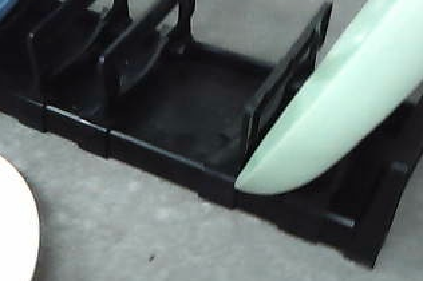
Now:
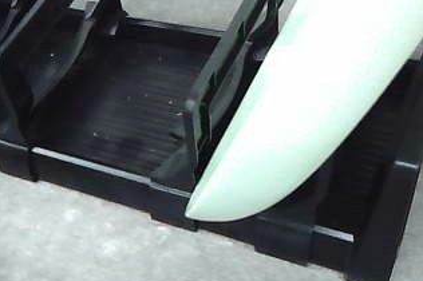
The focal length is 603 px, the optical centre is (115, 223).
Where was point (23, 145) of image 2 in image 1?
[103, 127]
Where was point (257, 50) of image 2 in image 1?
[296, 80]
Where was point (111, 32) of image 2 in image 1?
[180, 51]
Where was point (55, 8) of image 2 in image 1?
[146, 27]
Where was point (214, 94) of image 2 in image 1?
[266, 105]
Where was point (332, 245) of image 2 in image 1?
[337, 228]
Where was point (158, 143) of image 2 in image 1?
[208, 141]
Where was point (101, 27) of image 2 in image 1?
[172, 46]
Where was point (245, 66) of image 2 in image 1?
[286, 90]
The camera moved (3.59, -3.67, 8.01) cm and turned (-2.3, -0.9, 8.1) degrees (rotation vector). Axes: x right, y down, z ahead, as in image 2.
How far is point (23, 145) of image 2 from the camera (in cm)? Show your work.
Match in image 1: (103, 127)
Lens distortion: small
Without the rotation = (103, 127) rotated by (2.3, 0.9, -8.1) degrees = (97, 104)
Disparity in x = 97 - 23 = 74 px
Pixels from centre = 97 - 115 = -18 px
Depth = (focal length * move right - pixels from centre * move ahead) / disparity = (603 * 3.59 - (-18) * 8.01) / 74 = (2164.77 - (-144.18)) / 74 = 2308.95 / 74 = 31.2 cm
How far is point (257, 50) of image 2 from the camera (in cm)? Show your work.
Match in image 1: (296, 80)
Lens distortion: small
Without the rotation = (296, 80) rotated by (2.3, 0.9, -8.1) degrees = (284, 28)
Disparity in x = 284 - 257 = 27 px
Pixels from centre = 284 - 115 = 169 px
Depth = (focal length * move right - pixels from centre * move ahead) / disparity = (603 * 3.59 - 169 * 8.01) / 27 = (2164.77 - 1353.69) / 27 = 811.08 / 27 = 30.0 cm
